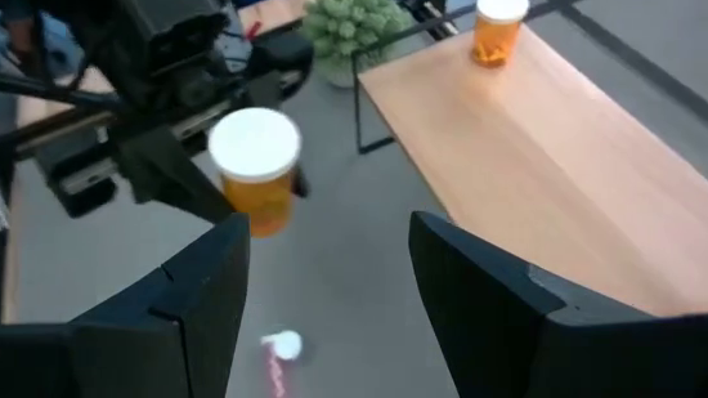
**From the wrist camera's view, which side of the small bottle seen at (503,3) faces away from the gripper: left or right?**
Right.

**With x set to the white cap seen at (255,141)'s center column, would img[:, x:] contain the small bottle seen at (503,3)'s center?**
Yes.

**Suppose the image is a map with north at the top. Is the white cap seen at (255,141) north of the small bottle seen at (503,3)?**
No.

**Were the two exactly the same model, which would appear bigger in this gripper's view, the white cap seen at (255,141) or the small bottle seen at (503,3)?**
The white cap.

